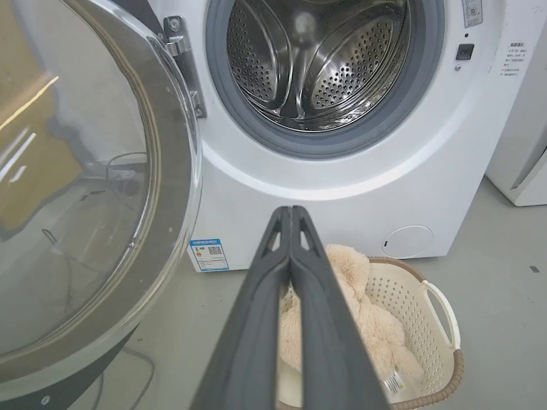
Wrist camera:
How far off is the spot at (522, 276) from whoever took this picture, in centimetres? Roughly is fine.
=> Around 60 cm.
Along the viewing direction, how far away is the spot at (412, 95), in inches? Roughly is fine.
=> The depth is 16 in.
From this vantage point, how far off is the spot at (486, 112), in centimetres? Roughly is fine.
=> I'd estimate 41 cm.
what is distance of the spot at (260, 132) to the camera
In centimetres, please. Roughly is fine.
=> 47 cm.
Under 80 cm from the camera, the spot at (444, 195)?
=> Yes
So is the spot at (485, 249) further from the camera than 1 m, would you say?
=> No
